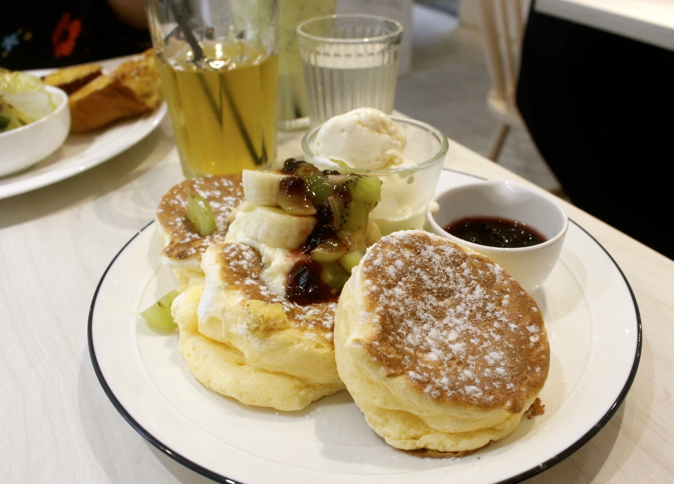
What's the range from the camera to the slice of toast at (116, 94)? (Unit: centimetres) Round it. The camera is 55 cm from the slice of toast at (116, 94).
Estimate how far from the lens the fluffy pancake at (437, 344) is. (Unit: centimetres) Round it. Looks like 31 cm.
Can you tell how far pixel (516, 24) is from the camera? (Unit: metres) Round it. Roughly 0.74 m from the viewpoint.
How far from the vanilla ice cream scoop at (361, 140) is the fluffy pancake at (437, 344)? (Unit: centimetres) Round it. Around 14 cm.
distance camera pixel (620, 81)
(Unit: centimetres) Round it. 61 cm.
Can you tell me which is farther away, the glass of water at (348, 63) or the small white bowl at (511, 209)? the glass of water
